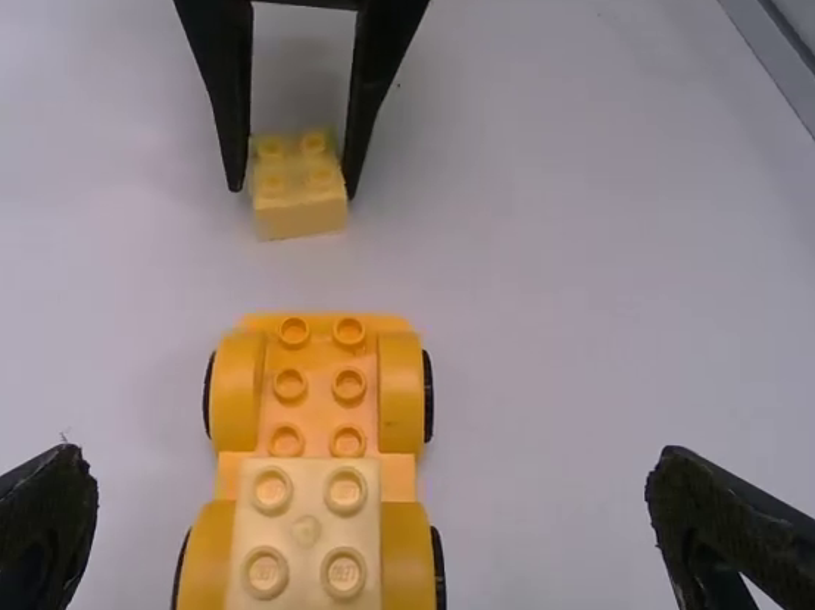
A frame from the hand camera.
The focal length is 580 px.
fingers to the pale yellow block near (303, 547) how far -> I'd put it at 36 millimetres.
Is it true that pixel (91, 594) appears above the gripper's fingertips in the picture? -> No.
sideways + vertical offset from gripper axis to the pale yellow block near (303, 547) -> The gripper should go 13 millimetres to the left and 32 millimetres down.
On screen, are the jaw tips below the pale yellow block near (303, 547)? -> No.
